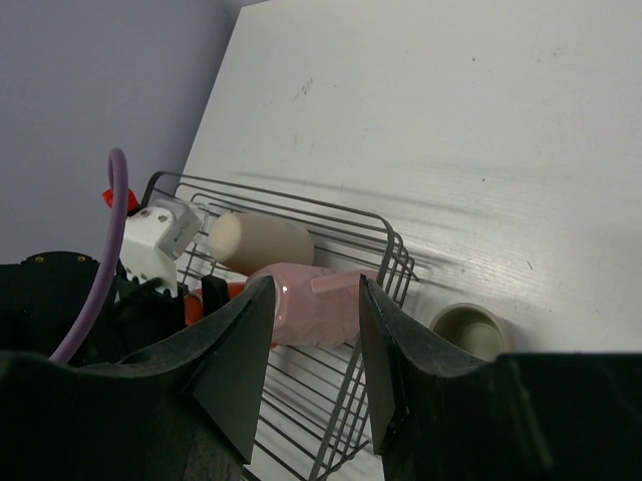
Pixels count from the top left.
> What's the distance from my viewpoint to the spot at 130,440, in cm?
5.2 cm
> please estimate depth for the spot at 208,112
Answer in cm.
72.6 cm
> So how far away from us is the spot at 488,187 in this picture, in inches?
15.4 in
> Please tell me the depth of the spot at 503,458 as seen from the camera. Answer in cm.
3.4 cm
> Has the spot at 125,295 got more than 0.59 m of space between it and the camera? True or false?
false
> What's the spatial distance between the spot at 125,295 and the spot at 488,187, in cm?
34.5 cm
